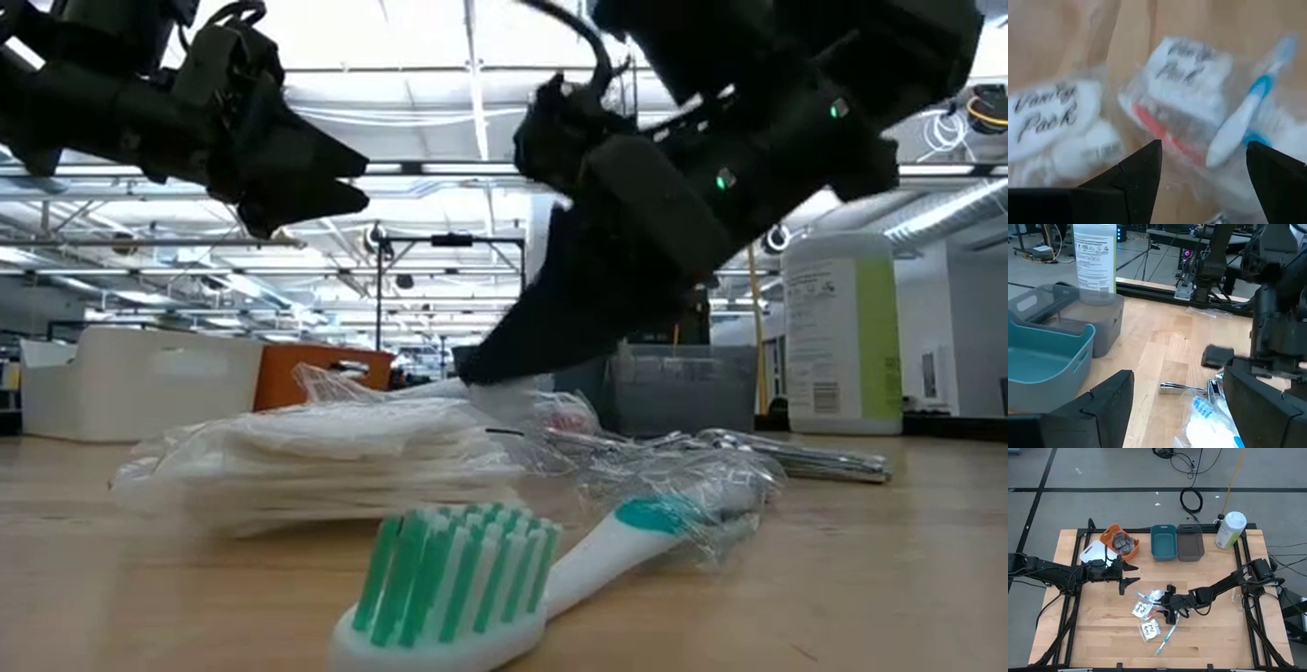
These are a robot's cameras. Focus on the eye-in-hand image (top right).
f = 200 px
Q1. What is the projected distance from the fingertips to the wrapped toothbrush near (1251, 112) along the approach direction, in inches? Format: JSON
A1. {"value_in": 0.7}

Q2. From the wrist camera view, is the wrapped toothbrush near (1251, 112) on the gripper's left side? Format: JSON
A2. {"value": false}

